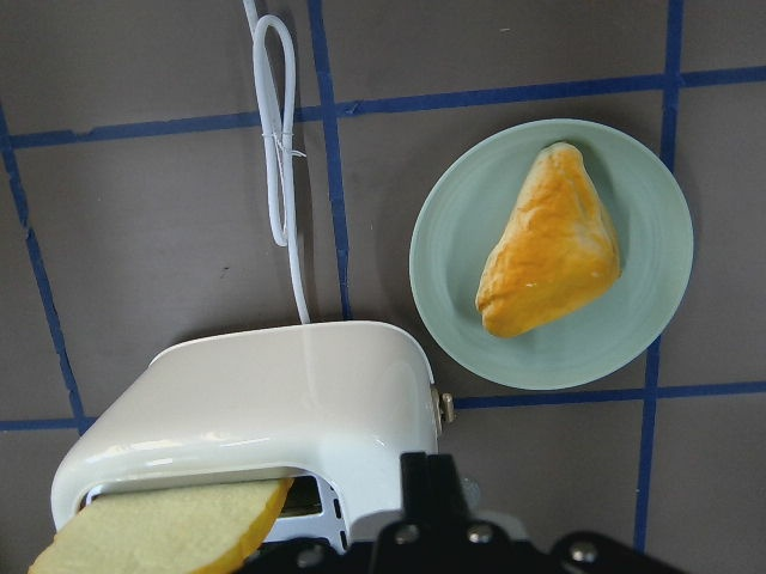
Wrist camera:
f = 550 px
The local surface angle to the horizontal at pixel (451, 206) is 29 deg.
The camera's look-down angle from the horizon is 72 deg.
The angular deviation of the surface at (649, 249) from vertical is 61 deg.
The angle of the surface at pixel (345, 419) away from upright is 10 deg.
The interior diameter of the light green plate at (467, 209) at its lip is 7.5 inches.
